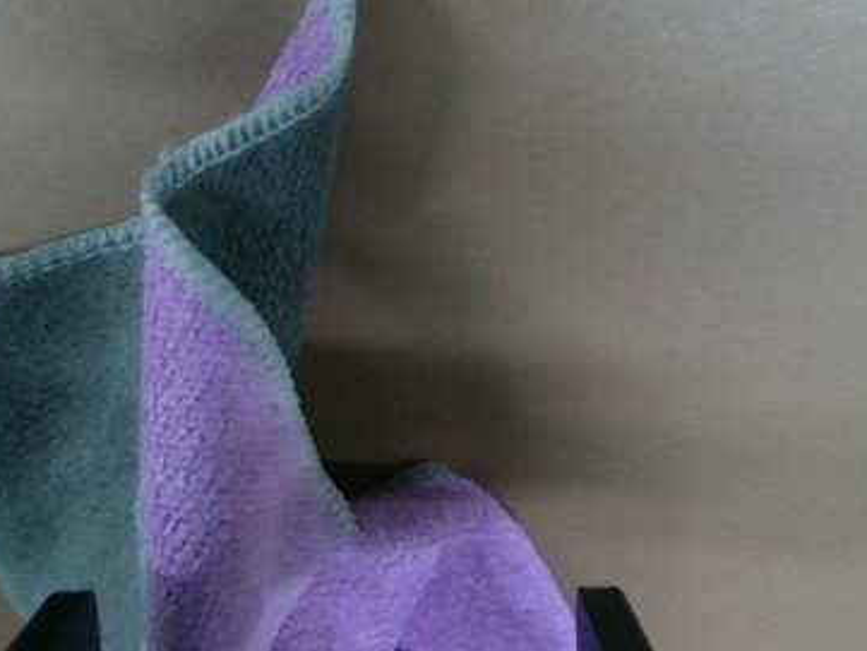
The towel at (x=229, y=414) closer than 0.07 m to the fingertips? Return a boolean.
True

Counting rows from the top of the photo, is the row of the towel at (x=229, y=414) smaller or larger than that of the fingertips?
Smaller

